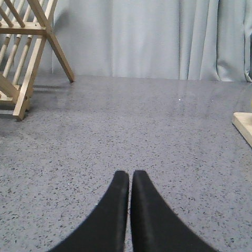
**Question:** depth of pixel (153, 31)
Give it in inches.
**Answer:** ~27.5 inches

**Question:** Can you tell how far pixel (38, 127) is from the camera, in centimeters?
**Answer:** ~40.4 centimeters

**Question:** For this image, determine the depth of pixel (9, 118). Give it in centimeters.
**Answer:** ~43.6 centimeters

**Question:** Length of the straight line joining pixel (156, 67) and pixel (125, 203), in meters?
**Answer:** ~0.681 meters

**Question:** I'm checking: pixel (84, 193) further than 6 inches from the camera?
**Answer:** yes

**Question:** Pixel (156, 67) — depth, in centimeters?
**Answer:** ~73.7 centimeters

